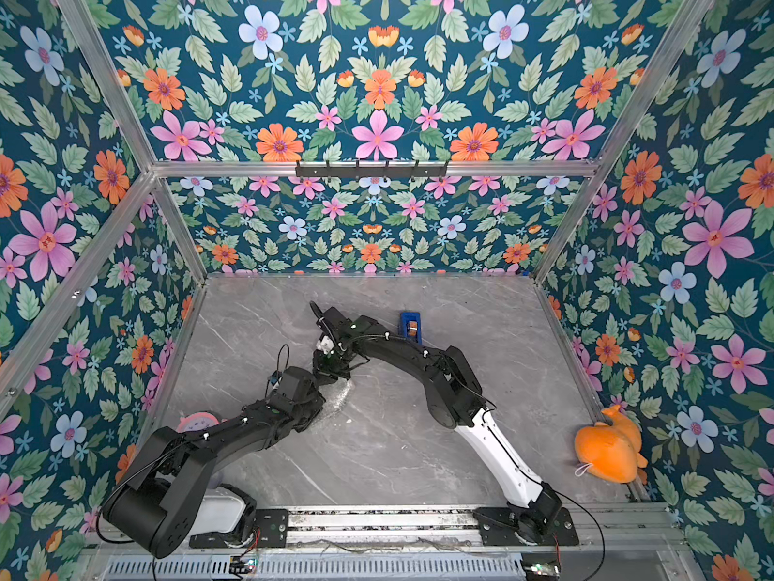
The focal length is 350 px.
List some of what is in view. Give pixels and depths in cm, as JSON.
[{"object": "white ventilation grille", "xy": [120, 566], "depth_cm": 71.3}]
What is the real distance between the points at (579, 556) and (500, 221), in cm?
86.6
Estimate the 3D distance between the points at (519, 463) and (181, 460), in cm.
57.6
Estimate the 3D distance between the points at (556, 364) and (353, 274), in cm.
68.7
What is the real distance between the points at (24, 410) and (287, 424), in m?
0.451
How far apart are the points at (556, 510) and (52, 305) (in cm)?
100.5
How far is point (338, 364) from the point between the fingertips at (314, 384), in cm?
13.4
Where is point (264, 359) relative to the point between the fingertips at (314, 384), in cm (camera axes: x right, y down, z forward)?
-15.1, -5.9, 6.4
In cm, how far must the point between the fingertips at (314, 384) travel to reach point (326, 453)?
18.1
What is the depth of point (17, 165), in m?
0.600
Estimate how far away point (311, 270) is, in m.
1.253
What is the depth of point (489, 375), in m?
0.986
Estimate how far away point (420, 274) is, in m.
1.259
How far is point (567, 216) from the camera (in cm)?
106.5
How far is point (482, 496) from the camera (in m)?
0.797
